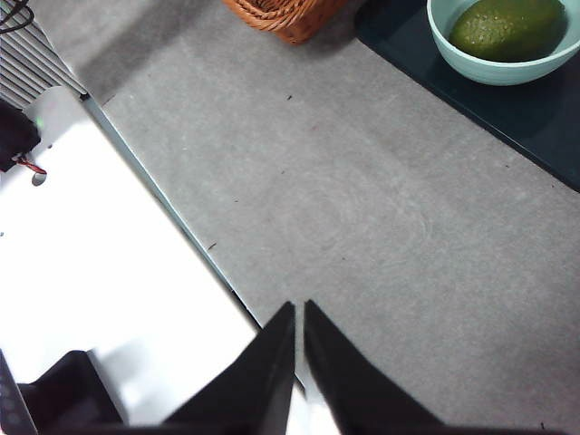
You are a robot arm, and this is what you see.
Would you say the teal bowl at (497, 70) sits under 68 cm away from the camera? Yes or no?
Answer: Yes.
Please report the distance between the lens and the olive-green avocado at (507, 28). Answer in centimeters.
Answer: Approx. 29.1 cm.
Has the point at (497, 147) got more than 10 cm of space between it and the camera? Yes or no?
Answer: Yes.
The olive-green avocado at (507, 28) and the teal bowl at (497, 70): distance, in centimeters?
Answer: Approx. 3.4 cm.
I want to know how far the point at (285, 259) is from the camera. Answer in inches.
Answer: Approx. 13.4 in.
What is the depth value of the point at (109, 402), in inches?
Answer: Approx. 13.1 in.
